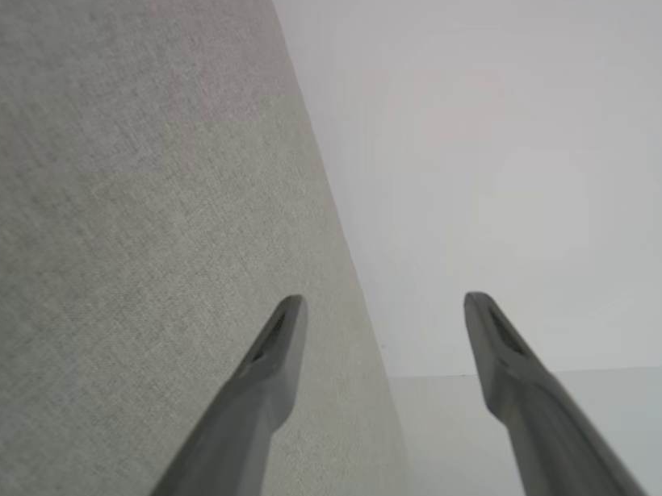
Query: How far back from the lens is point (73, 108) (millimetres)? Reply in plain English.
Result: The z-distance from the camera to point (73, 108) is 160 mm.
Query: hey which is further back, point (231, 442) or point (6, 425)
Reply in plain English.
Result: Measured from the camera, the farther of point (231, 442) and point (6, 425) is point (6, 425).
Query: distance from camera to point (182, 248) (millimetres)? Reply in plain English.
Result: The z-distance from the camera to point (182, 248) is 201 mm.
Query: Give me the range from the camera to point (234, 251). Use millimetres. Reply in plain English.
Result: The distance from the camera to point (234, 251) is 234 mm.
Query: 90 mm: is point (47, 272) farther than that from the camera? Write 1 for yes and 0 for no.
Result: 1
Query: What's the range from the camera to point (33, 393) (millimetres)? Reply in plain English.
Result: From the viewpoint of this photo, point (33, 393) is 141 mm away.
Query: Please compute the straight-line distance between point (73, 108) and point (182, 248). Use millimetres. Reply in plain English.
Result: Point (73, 108) and point (182, 248) are 71 mm apart.
